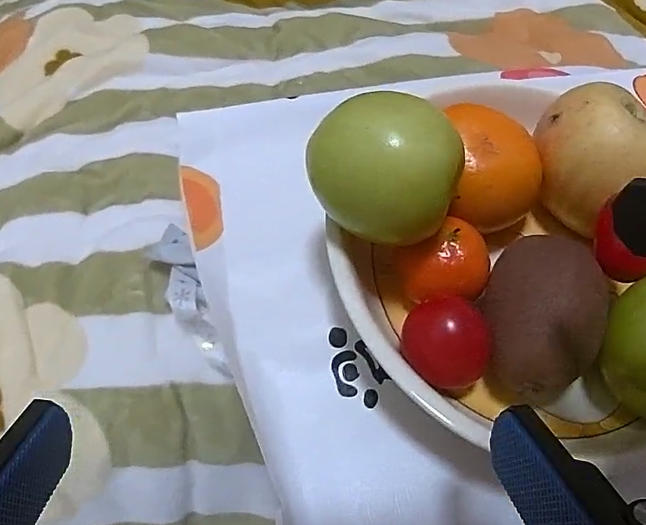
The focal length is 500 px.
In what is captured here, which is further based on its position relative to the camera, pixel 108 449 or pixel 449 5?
pixel 449 5

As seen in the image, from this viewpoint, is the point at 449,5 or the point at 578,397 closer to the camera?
the point at 578,397

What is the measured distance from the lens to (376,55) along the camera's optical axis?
2.015 ft

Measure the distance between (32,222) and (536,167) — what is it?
507 mm

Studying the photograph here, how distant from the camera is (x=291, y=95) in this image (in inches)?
23.44

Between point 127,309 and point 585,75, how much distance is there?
436 mm

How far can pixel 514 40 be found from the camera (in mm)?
642

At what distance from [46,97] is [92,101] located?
8.6 cm

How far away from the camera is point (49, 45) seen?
647mm

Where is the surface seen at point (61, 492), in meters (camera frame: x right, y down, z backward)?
(-0.229, 0.206, -0.367)

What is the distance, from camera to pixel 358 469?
0.166 m

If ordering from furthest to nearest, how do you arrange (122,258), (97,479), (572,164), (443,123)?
(122,258)
(97,479)
(572,164)
(443,123)

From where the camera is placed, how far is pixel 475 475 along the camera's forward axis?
0.163 meters

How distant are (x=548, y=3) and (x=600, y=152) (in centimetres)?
68.4

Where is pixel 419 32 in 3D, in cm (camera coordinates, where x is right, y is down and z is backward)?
(14.3, -32.7, -65.1)

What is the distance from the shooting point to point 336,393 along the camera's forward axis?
0.182 meters

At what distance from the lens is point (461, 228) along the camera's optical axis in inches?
7.21

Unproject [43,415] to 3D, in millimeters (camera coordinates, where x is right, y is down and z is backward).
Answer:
(-60, 34, -93)

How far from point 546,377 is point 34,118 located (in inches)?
26.54

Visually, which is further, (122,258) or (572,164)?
(122,258)

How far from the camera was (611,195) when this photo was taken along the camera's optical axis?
183mm

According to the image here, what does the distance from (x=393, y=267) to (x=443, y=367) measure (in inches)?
2.19

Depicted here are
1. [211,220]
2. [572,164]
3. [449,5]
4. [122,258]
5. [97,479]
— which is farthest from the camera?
[449,5]
